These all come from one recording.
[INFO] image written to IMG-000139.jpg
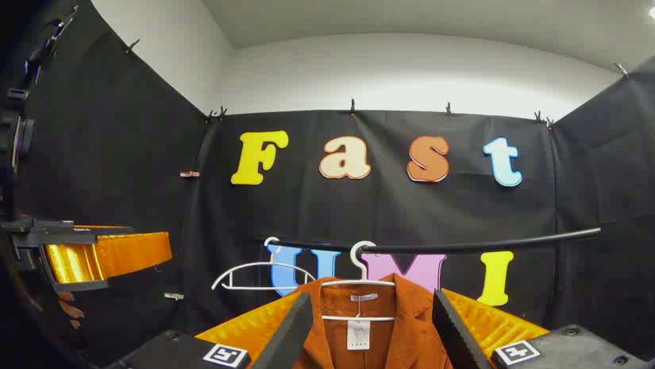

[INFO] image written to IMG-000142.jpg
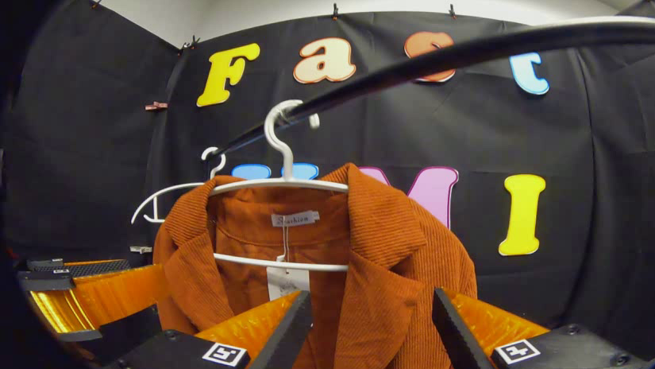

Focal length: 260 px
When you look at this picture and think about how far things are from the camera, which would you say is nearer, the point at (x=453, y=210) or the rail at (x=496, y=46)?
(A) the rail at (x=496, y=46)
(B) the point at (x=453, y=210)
A
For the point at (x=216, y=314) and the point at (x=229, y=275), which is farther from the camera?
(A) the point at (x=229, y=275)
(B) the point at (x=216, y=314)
A
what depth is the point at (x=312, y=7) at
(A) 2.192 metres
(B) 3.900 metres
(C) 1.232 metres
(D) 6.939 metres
C
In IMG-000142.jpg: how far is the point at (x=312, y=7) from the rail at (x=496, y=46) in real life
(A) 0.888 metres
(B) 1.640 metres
B
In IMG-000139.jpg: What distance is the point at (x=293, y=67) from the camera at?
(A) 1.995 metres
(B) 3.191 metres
A
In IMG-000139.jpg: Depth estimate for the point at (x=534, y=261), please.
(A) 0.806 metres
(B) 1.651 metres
A
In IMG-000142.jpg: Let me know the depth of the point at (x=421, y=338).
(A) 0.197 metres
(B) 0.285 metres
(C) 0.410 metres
A
